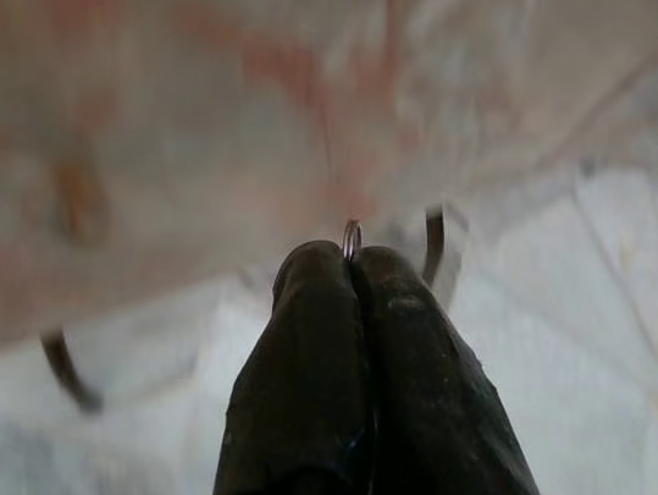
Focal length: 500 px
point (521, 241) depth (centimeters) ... 80.9
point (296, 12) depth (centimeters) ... 18.1
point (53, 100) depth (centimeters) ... 17.3
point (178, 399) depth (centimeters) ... 65.4
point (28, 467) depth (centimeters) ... 60.6
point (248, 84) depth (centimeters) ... 21.0
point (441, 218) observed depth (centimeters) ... 64.8
